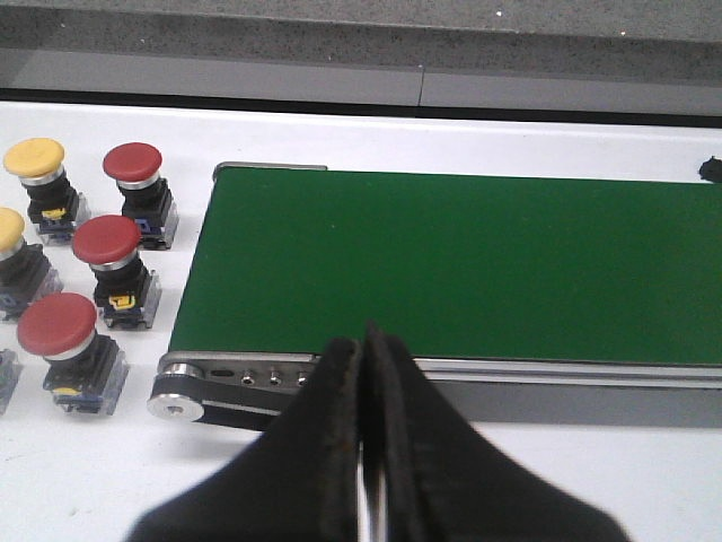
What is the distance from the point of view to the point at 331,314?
306mm

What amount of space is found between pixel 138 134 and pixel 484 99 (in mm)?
334

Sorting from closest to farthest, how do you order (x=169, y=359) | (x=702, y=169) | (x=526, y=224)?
(x=169, y=359), (x=526, y=224), (x=702, y=169)

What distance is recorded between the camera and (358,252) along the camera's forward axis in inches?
13.33

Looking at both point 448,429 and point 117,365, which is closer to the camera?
point 448,429

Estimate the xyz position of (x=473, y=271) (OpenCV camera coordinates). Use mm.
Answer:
(67, 15, 332)

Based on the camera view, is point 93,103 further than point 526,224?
Yes

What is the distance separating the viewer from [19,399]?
339mm

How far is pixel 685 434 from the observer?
339mm

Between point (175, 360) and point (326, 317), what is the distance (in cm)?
8.1

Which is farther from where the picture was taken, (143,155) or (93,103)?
(93,103)

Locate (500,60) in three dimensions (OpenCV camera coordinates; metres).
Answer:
(0.127, -0.170, 0.511)

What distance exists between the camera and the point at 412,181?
38.5cm

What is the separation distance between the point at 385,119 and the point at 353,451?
50.2cm

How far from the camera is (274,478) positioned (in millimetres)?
63

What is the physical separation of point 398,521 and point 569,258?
306mm

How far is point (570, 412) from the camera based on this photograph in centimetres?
34.6

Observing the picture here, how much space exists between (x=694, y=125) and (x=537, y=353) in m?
0.411

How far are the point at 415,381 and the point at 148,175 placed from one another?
0.330m

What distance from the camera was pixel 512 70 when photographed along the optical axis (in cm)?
52.0

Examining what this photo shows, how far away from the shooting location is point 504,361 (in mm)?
293

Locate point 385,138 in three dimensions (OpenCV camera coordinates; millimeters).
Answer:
(22, -104, 533)

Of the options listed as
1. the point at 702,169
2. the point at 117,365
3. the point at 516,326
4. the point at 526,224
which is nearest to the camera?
the point at 516,326
